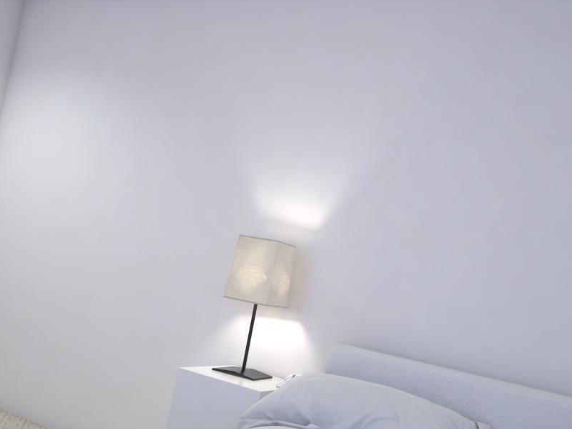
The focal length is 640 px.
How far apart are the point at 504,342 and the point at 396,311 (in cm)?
44

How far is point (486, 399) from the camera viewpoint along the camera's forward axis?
7.12 feet

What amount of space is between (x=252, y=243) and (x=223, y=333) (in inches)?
21.8

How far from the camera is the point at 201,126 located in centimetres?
325

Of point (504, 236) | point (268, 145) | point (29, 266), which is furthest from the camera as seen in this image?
point (29, 266)

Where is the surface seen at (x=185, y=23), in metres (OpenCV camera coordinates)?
(-0.52, -1.00, 3.43)

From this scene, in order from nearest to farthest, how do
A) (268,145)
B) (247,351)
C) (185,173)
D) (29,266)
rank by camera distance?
(247,351) → (268,145) → (185,173) → (29,266)

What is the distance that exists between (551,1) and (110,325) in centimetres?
253

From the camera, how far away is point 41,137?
384 centimetres

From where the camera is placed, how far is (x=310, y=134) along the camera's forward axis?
9.61ft

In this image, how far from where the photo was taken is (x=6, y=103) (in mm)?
4068

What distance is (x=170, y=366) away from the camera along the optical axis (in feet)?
10.1

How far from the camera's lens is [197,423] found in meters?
2.45

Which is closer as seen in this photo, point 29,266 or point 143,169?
point 143,169

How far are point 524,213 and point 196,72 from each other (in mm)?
1800

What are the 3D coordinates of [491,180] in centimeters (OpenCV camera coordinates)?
(80, -13, 248)

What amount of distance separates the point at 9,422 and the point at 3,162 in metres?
1.57

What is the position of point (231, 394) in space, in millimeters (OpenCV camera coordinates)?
(-209, 690, 2398)

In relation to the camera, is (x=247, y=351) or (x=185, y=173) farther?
(x=185, y=173)

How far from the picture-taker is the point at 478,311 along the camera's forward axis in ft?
7.91

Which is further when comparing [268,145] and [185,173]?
[185,173]

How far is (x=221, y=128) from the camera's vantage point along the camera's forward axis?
319 centimetres

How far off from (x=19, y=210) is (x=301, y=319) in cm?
202
